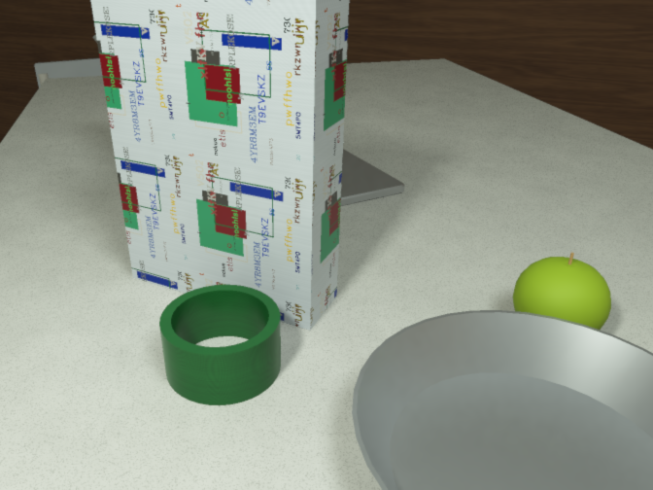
Let me know the depth of the point at (483, 345).
47.3 cm.
From where this photo was taken, how far away is the point at (166, 43)?
45.0 cm.
From where this photo was taken, how far away is the point at (60, 206)?
73.4 cm.
So how far is the point at (60, 206) from the point at (227, 385)?
43.8 cm.
Compare the depth of the point at (513, 14) and the point at (609, 357); which is closer to the camera?
The point at (609, 357).
distance camera the point at (489, 338)
47.3 cm.
Would the point at (227, 385) be more than 21 cm from the camera in this shot? Reply YES or NO.
YES.
